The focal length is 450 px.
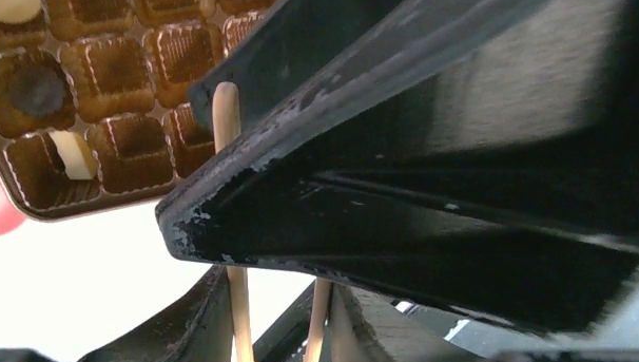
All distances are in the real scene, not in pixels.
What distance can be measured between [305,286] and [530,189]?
0.327 metres

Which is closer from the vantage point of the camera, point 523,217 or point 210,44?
point 523,217

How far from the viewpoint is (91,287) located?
0.329 m

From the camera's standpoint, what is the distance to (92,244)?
1.034ft

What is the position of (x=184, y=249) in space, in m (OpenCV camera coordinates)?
(-0.027, 0.014, 0.087)

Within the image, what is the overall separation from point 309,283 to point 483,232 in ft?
1.031

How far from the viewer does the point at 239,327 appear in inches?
4.84

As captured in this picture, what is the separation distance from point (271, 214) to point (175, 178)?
0.199m

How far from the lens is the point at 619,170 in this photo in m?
0.067

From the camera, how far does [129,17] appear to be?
25.6 centimetres

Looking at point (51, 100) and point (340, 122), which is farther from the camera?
point (51, 100)

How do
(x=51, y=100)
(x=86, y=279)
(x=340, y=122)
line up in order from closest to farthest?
(x=340, y=122)
(x=51, y=100)
(x=86, y=279)

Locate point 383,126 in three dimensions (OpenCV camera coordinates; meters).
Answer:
(0.009, -0.008, 0.067)

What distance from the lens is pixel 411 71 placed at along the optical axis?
0.057 meters

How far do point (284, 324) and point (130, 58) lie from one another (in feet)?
0.828

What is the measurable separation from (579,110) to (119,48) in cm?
25.2

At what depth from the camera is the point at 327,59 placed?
113 millimetres

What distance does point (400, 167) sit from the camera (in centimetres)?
7.3

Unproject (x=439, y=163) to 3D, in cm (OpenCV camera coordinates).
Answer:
(1.8, -0.3, 7.2)

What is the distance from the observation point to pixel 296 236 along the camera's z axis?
0.084m

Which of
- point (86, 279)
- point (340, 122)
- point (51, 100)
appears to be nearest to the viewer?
point (340, 122)

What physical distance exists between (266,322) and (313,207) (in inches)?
13.15

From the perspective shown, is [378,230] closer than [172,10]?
Yes
